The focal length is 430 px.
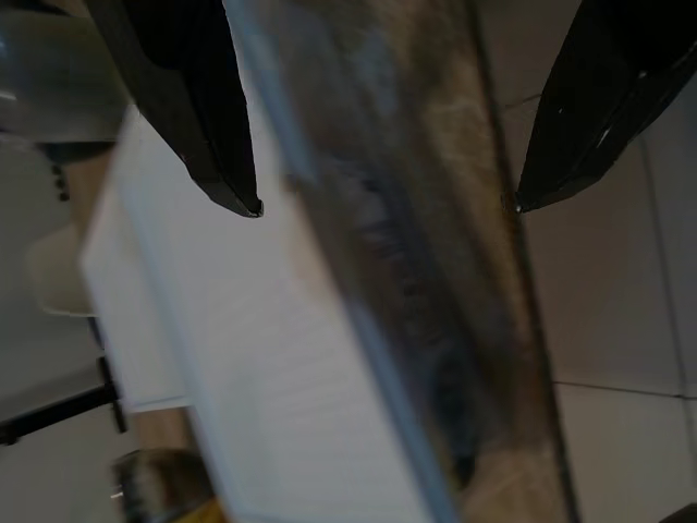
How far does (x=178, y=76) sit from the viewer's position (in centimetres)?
6.5

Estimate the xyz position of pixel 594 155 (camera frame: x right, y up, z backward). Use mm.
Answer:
(46, 21, -81)

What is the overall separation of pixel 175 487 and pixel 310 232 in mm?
366

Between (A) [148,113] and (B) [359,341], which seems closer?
(A) [148,113]

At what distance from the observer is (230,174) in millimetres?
86

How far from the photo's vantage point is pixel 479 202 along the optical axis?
15.1cm

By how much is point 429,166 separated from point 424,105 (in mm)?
21

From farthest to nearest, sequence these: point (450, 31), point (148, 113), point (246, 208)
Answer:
point (450, 31) → point (246, 208) → point (148, 113)

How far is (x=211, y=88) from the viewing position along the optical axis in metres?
0.07

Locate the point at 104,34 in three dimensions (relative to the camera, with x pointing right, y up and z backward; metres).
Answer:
(-0.036, 0.034, -0.062)

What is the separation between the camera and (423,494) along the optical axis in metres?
0.12

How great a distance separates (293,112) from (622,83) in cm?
8.9

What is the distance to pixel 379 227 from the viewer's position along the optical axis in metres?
0.15

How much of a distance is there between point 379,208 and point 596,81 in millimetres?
81

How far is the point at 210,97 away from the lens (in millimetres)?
73

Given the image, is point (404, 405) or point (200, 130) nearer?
point (200, 130)

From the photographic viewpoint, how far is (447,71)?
14.5 centimetres

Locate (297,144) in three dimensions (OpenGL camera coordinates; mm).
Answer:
(-15, 37, -130)

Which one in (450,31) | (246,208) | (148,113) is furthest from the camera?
(450,31)

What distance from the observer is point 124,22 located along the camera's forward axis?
0.197ft

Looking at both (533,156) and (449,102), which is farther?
(449,102)

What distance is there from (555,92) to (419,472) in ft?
0.35

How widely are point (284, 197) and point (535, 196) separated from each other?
70mm
